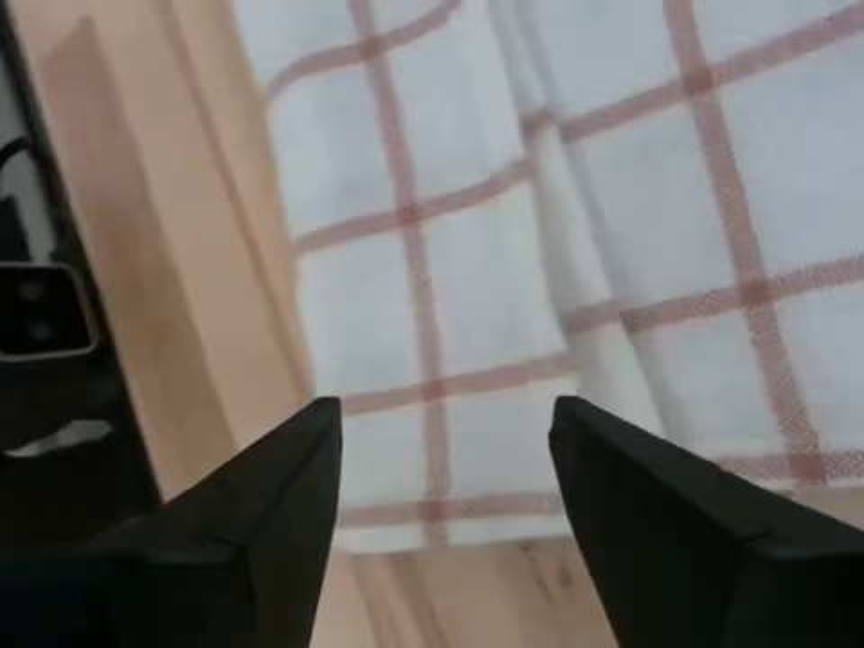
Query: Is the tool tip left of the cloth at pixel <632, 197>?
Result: Yes
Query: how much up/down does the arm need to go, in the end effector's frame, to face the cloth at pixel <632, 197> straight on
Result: Up: 32 mm
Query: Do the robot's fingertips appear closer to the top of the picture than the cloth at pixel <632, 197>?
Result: No
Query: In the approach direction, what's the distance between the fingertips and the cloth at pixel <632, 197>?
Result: 72 mm
